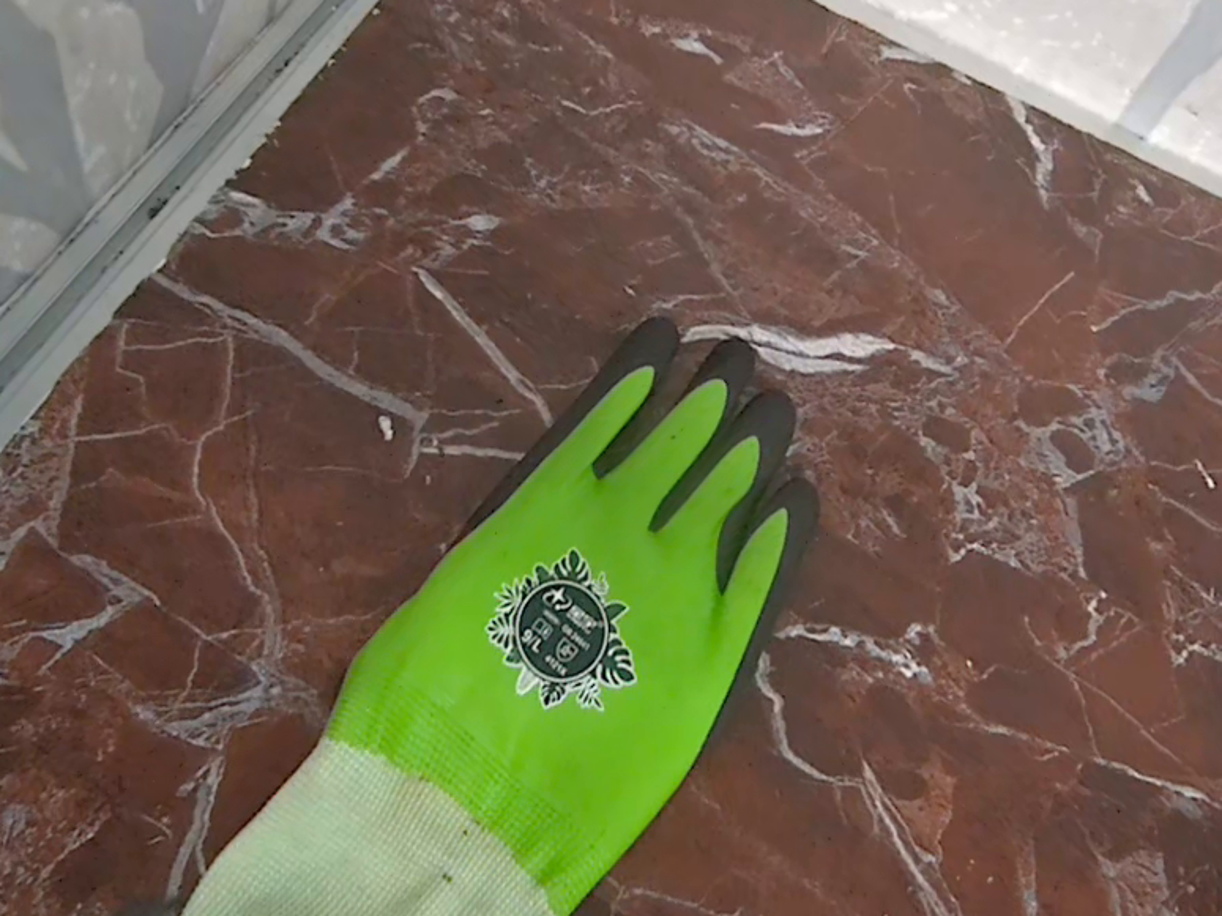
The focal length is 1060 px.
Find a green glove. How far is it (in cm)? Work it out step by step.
Location: (538, 691)
Edges: (396, 614), (654, 815)
Span in pixels = √((654 - 396)² + (815 - 614)²) = 327 px
True span ≈ 9.4 cm
Distance = focal length × true span / span in pixels = 1060 × 9.4 / 327 = 30.5 cm
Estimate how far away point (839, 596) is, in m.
0.372
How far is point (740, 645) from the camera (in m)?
0.337
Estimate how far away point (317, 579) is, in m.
0.333
